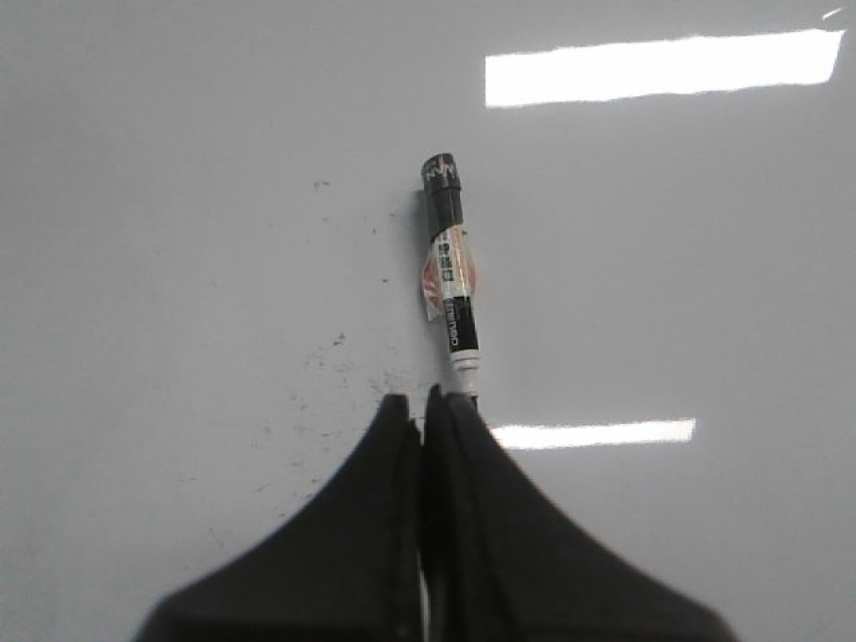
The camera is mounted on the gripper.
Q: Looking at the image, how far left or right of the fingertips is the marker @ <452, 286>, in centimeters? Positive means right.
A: 1.6
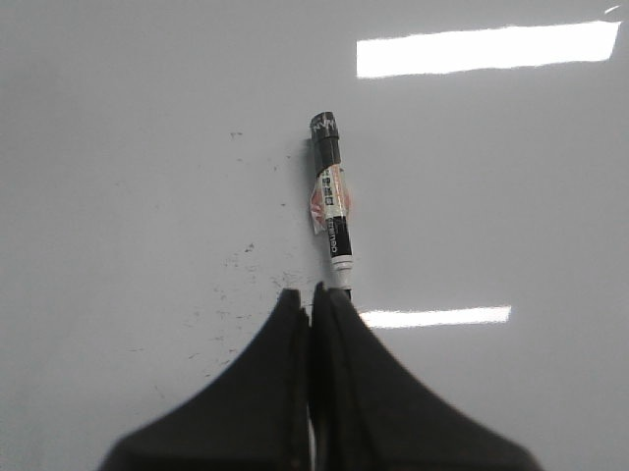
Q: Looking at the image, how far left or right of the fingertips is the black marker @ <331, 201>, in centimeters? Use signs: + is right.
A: 1.5
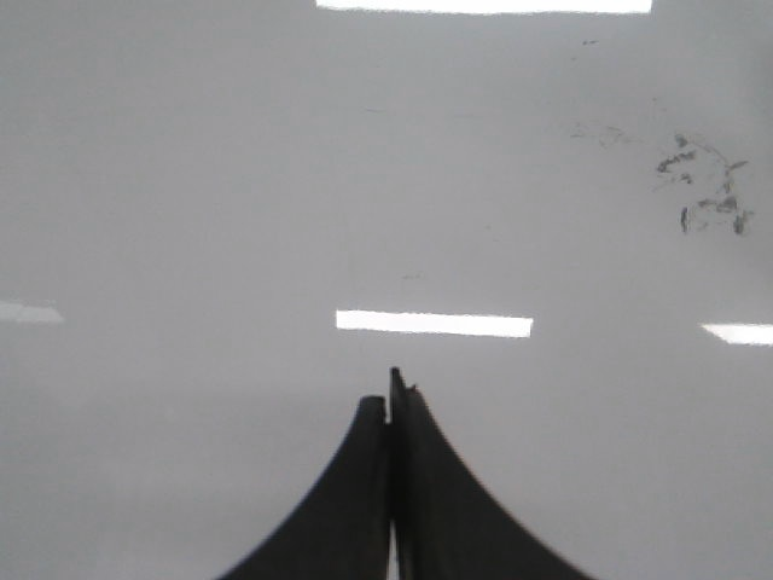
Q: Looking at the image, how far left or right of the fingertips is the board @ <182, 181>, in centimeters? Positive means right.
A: -11.6
